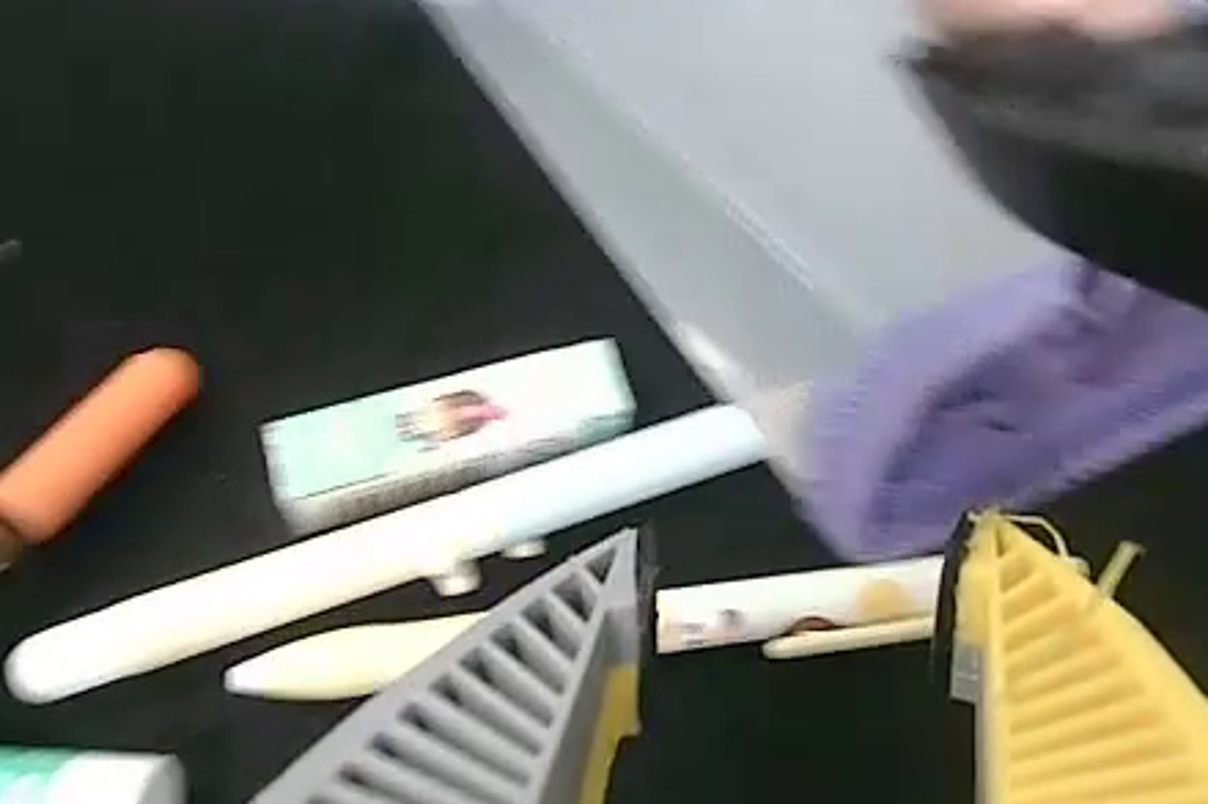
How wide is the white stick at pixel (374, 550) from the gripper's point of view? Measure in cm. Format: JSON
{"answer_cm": 1.2}
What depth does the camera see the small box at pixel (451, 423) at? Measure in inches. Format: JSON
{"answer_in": 8.9}
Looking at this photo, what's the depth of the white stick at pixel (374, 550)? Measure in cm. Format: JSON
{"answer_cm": 21.1}
